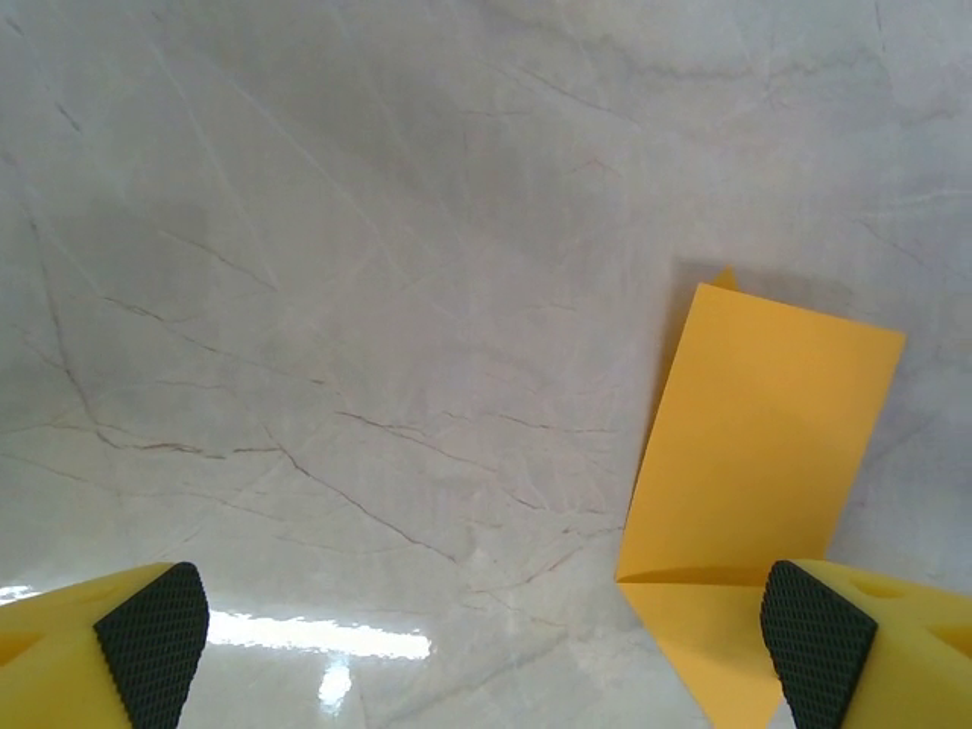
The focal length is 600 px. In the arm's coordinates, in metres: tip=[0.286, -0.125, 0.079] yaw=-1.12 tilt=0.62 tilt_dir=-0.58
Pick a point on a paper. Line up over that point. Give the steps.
Paper: at (775, 394)
Going straight down, the gripper lands at: (347, 479)
Offset right in the image ≈ 0.152 m
Offset up in the image ≈ 0.006 m
Image right, in the arm's axes = (cos(yaw), sin(yaw)) = (cos(-1.12), sin(-1.12)) = (0.436, -0.900)
Image up, in the arm's axes = (-sin(yaw), cos(yaw)) = (0.900, 0.436)
Move = offset right · image right + offset up · image up = 0.152 · (0.436, -0.900) + 0.006 · (0.900, 0.436) = (0.072, -0.134) m
Goal = tip + move = (0.286, -0.125) + (0.072, -0.134) = (0.358, -0.259) m
Distance to move = √(0.072² + (-0.134)²) = 0.152 m
Lined up already (within 0.02 m)? 0.152 ≥ 0.02, so no
